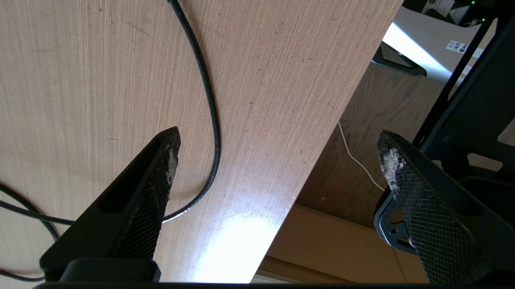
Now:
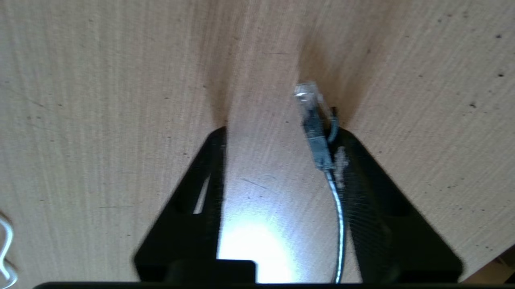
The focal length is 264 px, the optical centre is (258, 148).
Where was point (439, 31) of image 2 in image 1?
out of view
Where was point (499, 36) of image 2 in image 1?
out of view
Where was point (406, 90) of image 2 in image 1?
out of view
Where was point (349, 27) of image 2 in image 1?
out of view
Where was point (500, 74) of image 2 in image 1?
out of view
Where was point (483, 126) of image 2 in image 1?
out of view
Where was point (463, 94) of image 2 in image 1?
out of view
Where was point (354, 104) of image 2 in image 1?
out of view
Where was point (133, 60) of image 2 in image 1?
out of view
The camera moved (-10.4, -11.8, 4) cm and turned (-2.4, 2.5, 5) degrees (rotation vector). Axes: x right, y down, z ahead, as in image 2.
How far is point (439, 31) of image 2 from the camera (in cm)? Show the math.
Match in image 1: out of view, so can't triangulate
Depth ~ 10.7 cm
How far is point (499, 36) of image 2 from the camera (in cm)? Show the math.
Match in image 1: out of view, so can't triangulate
Depth ~ 10.7 cm
